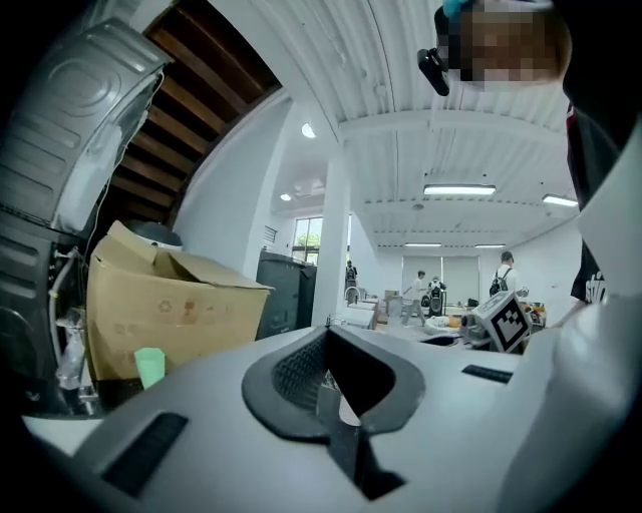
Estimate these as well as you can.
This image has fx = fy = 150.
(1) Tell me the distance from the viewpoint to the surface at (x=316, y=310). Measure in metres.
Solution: Around 1.42 m
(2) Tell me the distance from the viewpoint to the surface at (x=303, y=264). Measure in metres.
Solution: Around 1.37 m
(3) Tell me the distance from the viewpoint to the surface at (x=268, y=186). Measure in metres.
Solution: Around 0.85 m
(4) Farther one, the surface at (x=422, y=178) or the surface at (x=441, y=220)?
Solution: The surface at (x=441, y=220)
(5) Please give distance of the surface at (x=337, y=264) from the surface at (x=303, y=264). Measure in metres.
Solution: Around 0.33 m
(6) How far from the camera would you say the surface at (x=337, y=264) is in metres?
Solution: Around 1.44 m
